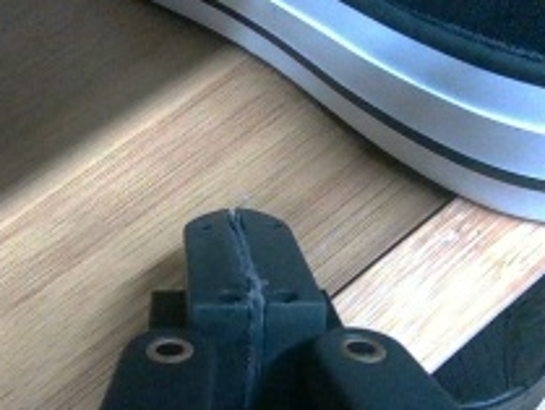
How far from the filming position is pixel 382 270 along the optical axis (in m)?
0.111

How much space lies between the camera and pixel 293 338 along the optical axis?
77mm

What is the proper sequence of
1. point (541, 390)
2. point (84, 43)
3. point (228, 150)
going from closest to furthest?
point (228, 150) < point (84, 43) < point (541, 390)

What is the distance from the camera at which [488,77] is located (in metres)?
0.108

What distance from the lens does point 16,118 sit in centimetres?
13.8

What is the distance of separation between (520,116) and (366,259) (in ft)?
0.120

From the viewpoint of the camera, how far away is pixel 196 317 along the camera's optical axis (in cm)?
7.5

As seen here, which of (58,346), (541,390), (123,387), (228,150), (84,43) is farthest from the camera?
(541,390)

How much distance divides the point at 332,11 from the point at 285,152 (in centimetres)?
3.0

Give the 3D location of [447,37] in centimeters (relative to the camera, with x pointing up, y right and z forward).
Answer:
(3.0, 3.1, 11.0)

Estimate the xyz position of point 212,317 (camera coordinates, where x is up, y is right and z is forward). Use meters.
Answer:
(-0.015, -0.008, 0.075)

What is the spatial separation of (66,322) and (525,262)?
8.8cm

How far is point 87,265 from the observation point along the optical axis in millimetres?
115

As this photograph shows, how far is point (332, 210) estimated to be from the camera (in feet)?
0.395

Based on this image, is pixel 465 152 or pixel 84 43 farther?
pixel 84 43

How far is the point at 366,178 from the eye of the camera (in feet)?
0.411

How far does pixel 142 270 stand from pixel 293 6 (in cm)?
6.4

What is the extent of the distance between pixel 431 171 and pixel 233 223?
47 millimetres

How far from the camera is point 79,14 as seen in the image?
15.8cm

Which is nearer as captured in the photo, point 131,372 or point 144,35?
point 131,372

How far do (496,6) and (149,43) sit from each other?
0.270 feet

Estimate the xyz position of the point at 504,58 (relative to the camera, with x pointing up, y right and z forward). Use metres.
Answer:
(0.025, 0.039, 0.107)

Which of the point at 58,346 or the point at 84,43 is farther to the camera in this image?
the point at 84,43
